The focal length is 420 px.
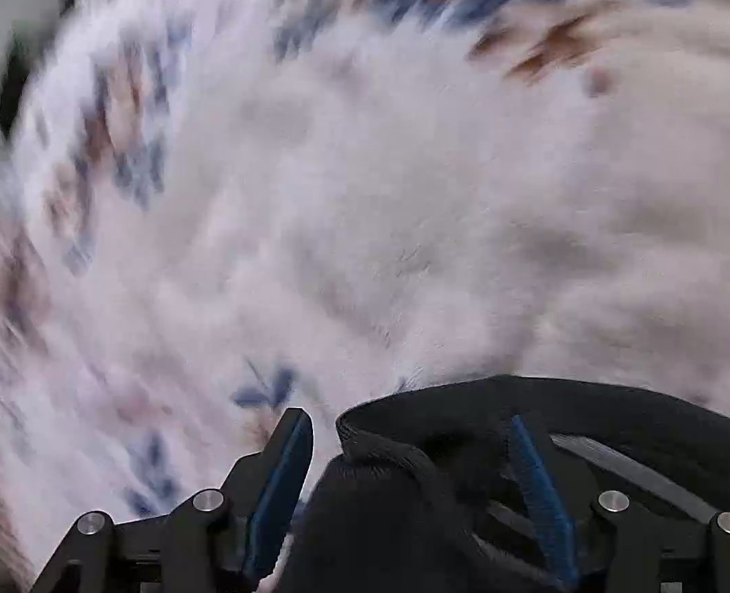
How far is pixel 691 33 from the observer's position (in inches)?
4.29

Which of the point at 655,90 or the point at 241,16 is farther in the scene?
the point at 241,16

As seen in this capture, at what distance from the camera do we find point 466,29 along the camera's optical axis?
6.10 inches

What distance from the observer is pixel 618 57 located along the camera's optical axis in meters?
0.125

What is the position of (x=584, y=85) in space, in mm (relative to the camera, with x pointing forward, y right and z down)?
(131, 81, -82)

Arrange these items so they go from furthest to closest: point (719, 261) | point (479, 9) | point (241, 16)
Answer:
point (241, 16), point (479, 9), point (719, 261)

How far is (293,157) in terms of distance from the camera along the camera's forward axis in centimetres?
19.1

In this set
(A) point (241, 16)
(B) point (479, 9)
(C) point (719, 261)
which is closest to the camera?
(C) point (719, 261)

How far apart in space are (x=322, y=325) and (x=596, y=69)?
0.508 ft

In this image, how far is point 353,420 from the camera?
15.7 cm

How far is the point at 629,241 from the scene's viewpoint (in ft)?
0.408

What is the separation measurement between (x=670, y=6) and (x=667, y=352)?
148 millimetres

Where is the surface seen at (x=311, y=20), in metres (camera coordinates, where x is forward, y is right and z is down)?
(0.194, -0.034, -0.150)

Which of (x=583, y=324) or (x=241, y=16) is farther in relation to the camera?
(x=241, y=16)

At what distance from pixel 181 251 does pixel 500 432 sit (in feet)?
0.622

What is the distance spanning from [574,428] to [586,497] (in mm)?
59

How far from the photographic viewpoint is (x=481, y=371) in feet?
0.481

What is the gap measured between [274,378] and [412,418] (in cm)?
7.0

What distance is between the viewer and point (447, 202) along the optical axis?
0.156 metres

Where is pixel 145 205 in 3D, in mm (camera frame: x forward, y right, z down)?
(243, -144, -58)

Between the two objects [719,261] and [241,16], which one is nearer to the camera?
[719,261]

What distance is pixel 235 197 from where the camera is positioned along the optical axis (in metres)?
0.207

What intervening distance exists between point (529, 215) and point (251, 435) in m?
0.156
